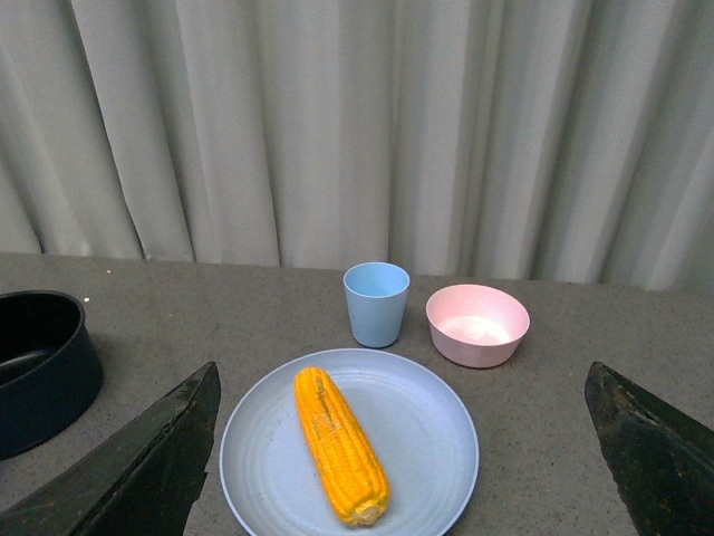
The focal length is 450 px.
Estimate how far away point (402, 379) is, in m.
0.471
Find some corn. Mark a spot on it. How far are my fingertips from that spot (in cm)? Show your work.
Where the fingertips would meet: pixel (392, 373), depth ~ 10.0 cm
Corn: pixel (350, 471), depth ~ 33.6 cm
Forward = object depth - fingertip depth = 33.6 - 10.0 = 23.6 cm
Right of the fingertips ~ -1.3 cm
Down from the fingertips ~ 12.8 cm
Distance = sqrt(forward**2 + right**2 + down**2) = sqrt(23.6**2 + (-1.3)**2 + 12.8**2) = 26.9 cm
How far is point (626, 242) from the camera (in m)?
0.663
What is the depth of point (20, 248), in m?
0.758
